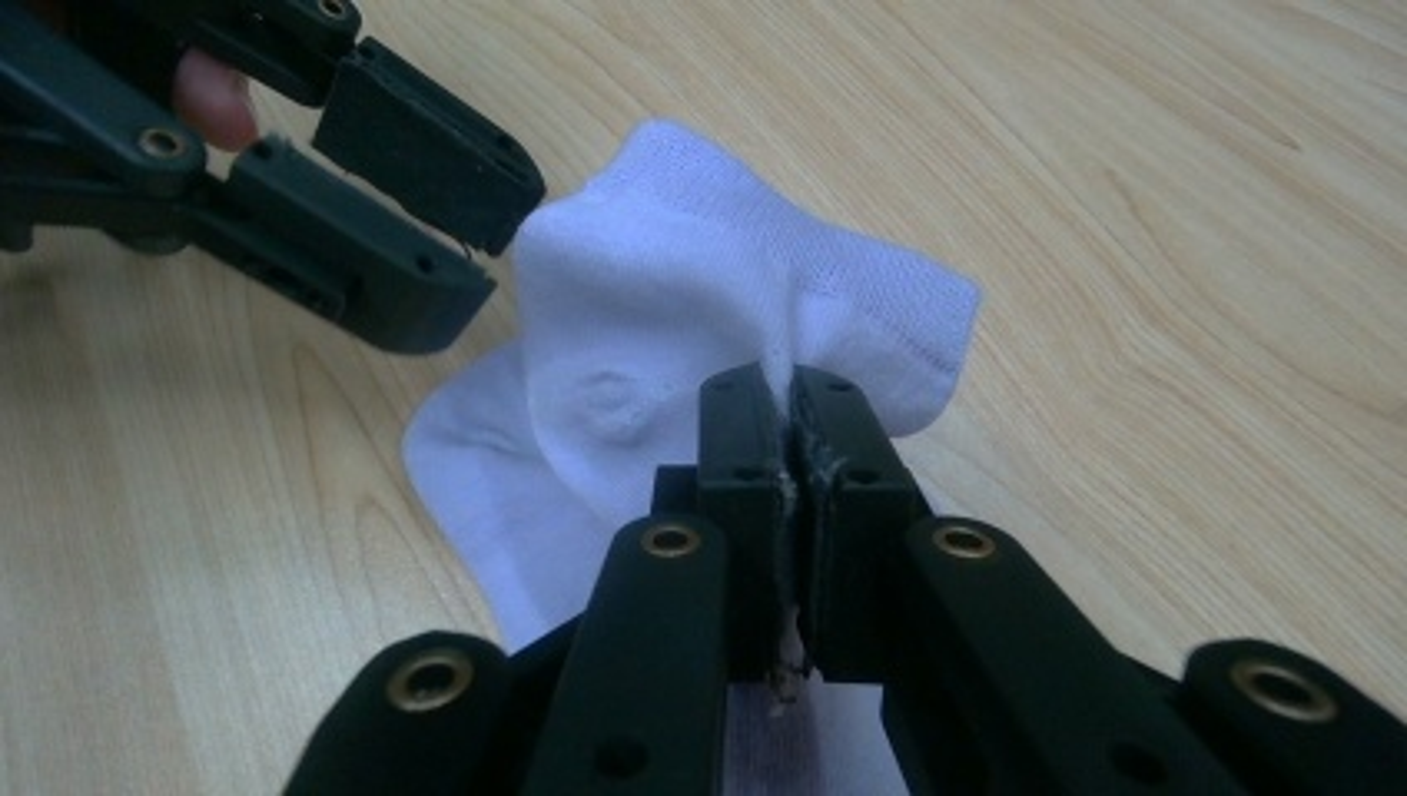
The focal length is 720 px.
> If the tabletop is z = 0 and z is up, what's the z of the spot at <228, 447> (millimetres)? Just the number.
0
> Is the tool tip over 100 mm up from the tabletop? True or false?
false
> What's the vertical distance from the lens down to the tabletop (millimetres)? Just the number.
156
